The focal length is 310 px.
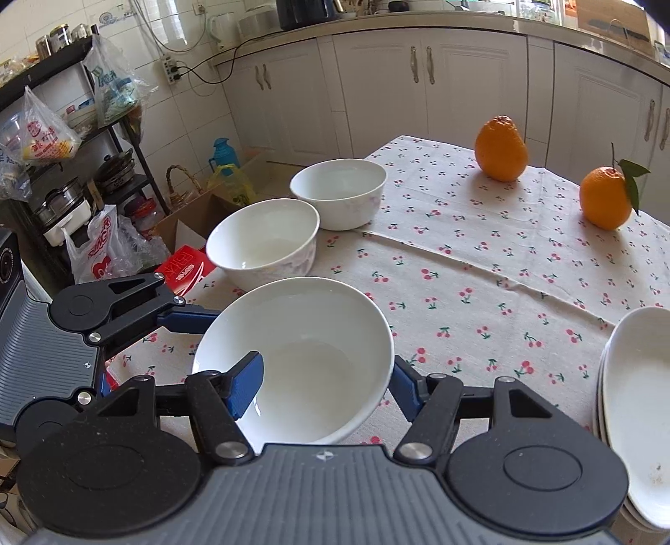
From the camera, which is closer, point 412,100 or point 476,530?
point 476,530

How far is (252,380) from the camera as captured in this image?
125 millimetres

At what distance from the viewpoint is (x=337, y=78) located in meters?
1.094

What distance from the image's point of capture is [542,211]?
32.2 centimetres

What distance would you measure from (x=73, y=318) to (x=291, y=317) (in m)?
0.132

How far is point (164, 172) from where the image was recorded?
4.881 feet

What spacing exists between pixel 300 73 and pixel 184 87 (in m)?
0.700

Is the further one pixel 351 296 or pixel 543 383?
pixel 543 383

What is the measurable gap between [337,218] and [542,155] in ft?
3.071

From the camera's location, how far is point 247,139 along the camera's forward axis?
5.723 feet

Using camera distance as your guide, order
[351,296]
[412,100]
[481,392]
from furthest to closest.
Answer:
[412,100], [351,296], [481,392]

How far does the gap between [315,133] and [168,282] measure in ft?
3.713

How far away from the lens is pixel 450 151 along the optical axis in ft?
1.521

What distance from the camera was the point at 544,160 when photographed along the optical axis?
2.603ft

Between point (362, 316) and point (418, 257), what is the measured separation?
0.168 metres

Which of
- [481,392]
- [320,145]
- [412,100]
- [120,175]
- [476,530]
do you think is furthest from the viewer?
[320,145]

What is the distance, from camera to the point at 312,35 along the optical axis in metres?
0.966

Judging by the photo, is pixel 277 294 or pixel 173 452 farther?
pixel 277 294

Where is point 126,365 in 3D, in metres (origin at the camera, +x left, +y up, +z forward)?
(0.201, -0.079, 0.264)

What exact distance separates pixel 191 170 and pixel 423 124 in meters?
1.280

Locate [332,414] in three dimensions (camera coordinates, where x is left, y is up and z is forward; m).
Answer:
(-0.004, -0.066, 0.153)

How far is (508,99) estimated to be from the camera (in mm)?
742

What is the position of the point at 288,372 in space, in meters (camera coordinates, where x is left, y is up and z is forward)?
(0.021, -0.049, 0.176)
